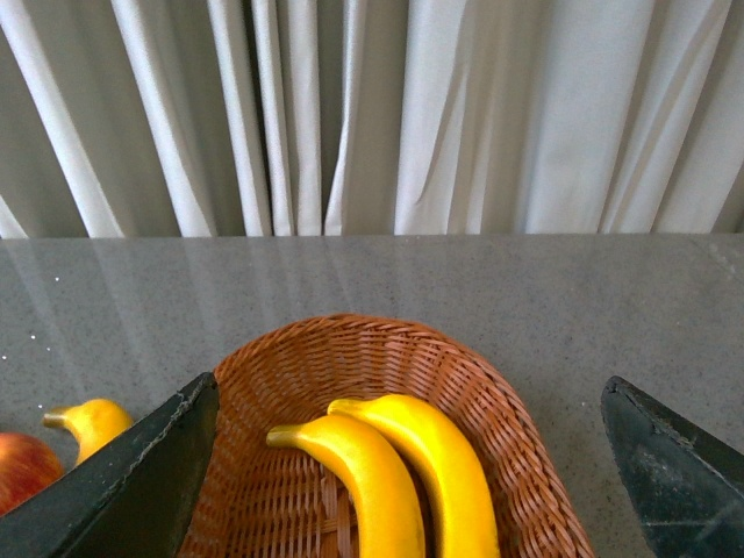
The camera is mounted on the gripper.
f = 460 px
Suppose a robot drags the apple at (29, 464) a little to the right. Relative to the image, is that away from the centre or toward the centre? Toward the centre.
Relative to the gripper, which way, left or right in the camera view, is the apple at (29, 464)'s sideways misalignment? Left.
